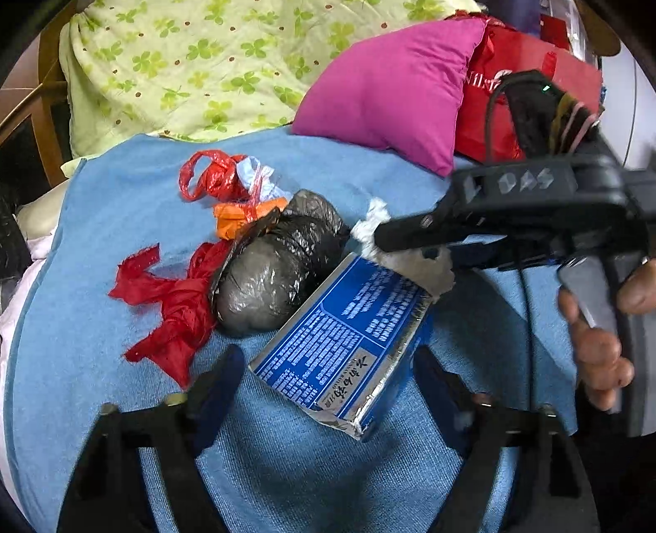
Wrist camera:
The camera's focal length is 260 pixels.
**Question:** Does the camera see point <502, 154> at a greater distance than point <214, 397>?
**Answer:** yes

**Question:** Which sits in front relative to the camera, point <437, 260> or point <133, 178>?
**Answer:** point <437, 260>

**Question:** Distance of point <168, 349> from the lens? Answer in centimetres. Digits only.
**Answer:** 11.7

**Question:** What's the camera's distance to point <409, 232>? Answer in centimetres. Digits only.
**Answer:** 12.3

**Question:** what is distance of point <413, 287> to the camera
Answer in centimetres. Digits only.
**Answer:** 13.4

